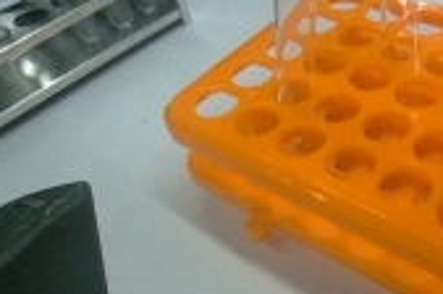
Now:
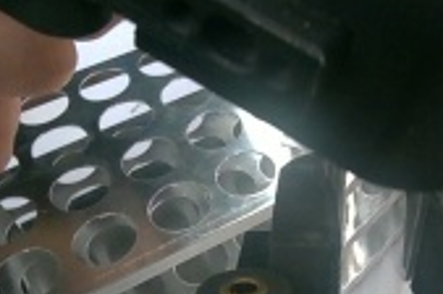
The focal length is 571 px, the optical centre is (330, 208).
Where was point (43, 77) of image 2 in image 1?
out of view
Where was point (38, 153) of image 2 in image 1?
out of view
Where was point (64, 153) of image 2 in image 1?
out of view
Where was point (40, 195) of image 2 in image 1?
out of view
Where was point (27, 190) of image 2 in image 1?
out of view
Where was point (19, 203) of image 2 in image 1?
out of view
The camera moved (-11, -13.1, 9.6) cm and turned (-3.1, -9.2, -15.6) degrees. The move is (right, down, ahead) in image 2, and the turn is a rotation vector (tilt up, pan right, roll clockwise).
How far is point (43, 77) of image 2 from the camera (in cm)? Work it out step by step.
In image 1: out of view, so can't triangulate
Depth ~ 10.8 cm
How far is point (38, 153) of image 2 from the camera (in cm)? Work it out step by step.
In image 1: out of view, so can't triangulate
Depth ~ 18.8 cm
